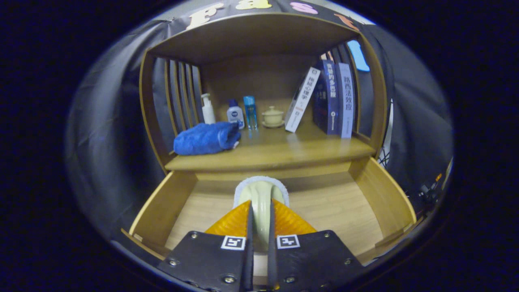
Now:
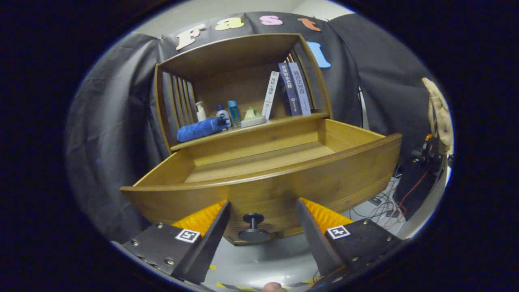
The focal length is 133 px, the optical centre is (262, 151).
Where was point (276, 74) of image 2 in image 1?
[316, 72]
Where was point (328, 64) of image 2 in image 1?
[368, 67]
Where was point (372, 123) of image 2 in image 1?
[395, 138]
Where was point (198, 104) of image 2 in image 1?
[205, 96]
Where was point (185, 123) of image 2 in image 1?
[186, 124]
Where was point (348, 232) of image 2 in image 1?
on the gripper
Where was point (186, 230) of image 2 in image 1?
on the gripper
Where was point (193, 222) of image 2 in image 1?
on the gripper
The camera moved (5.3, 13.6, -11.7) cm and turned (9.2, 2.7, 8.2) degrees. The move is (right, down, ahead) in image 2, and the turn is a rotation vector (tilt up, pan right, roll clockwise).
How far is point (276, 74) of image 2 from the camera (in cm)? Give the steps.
Same point in image 1: (316, 72)
Lens distortion: too large to triangulate
Estimated depth ≈ 47.0 cm
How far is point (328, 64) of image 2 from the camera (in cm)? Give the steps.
Same point in image 1: (368, 67)
Lens distortion: too large to triangulate
Estimated depth ≈ 65.9 cm
